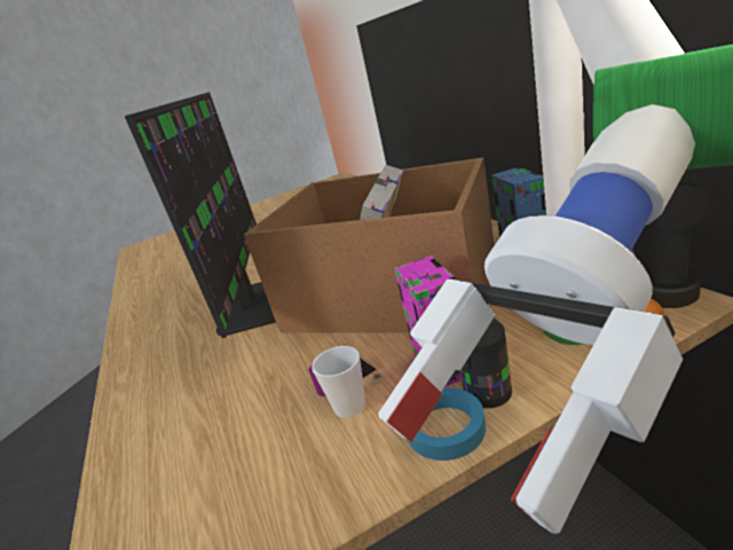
Question: Let me know the depth of the monitor @ <204, 205>. Give it in cm.
Answer: 85.1

Question: Depth-wise, the box @ <383, 195> or the spot at <459, 267>: which comes first?
Answer: spot at <459, 267>

Question: Is it the case that the spot at <646, 173> lies farther from the camera than the spot at <447, 390>?
Answer: No

Question: What's the z-distance of the cup @ <344, 384> from the camera (cm)?
Answer: 64.5

Question: How far away from the viewer does the spot at <489, 379> sit (cm)?
Answer: 61.1

Question: I'd like the distance from the camera to the spot at <139, 363>. Give it in cm.
Answer: 96.9

Question: Depth to the spot at <296, 314>, please. Give it in cm.
Answer: 90.7

